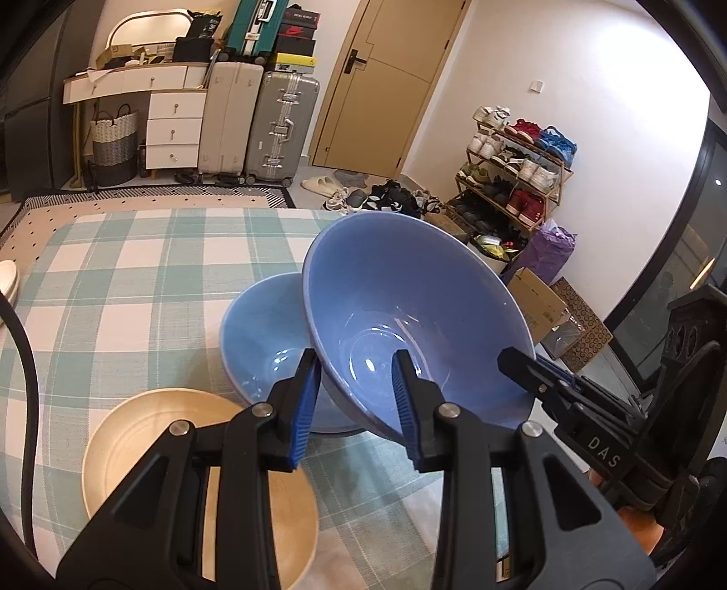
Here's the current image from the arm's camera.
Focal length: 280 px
What is the distance between the camera and the cardboard box @ <540, 309>? 1.23 m
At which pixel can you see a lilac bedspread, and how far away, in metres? This image doesn't seem to have a lilac bedspread in it.
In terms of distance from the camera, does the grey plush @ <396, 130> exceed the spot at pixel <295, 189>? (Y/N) I can't answer that: there isn't a grey plush in the photo.
